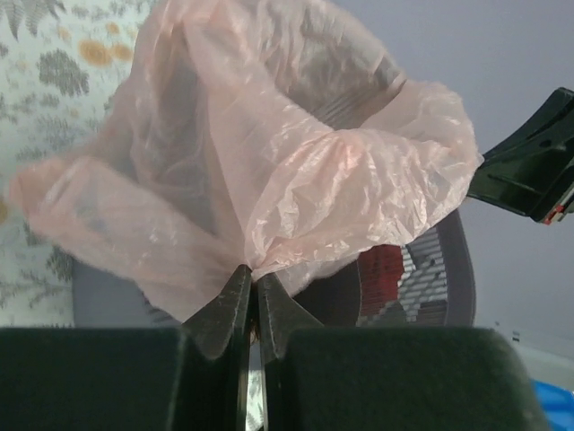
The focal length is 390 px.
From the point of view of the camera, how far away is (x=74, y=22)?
1.572ft

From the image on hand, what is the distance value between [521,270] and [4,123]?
0.91 metres

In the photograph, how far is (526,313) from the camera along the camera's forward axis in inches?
32.82

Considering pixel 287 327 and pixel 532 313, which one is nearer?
pixel 287 327

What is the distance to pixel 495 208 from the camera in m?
0.81

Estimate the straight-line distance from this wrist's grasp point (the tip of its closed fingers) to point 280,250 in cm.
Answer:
1.2

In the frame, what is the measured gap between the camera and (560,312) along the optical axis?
79.5cm

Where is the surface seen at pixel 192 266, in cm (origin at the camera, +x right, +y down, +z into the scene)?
(-3.9, 2.1, 15.5)

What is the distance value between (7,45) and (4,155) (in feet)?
0.46

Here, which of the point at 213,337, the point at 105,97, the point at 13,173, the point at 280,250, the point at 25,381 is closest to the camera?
the point at 25,381

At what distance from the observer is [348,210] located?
0.16m

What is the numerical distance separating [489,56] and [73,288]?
78.3 cm

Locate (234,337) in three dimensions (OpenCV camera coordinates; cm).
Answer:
(-1.1, 2.4, 7.7)

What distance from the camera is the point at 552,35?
67.6cm

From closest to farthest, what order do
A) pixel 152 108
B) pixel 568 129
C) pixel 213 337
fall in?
pixel 213 337 → pixel 152 108 → pixel 568 129

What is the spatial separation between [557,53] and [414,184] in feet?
2.30

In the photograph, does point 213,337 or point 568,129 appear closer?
point 213,337

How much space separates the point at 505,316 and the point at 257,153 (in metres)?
0.89

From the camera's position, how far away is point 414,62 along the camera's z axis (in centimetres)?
81.1

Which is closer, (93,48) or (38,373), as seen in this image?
(38,373)

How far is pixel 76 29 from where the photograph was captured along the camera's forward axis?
47.8cm

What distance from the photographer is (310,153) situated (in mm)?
155

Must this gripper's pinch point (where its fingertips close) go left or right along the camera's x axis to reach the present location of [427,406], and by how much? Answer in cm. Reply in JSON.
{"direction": "right", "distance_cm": 2.3}

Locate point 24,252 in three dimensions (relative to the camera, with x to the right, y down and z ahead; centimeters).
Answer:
(-25.6, 3.6, 35.7)

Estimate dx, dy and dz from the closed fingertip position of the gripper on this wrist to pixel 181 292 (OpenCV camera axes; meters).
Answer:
(-0.032, 0.012, 0.010)

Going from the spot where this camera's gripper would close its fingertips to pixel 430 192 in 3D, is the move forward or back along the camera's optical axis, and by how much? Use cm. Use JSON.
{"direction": "forward", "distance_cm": 2.4}

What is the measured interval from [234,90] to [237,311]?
106 millimetres
